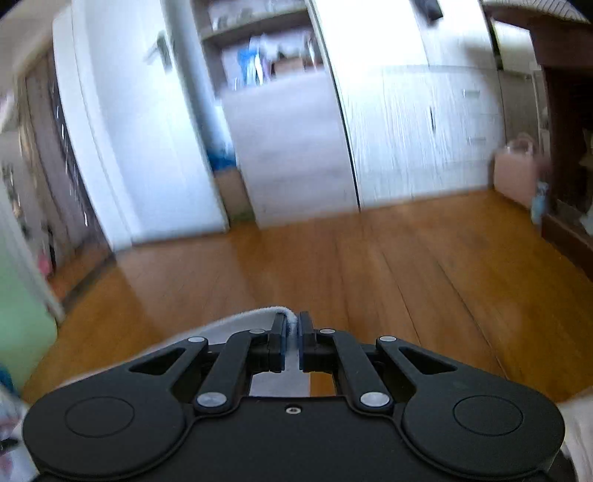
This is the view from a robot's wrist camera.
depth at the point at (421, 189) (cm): 113.1
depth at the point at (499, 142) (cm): 94.7
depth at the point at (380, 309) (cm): 55.2
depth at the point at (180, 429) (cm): 4.4
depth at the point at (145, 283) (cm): 54.9
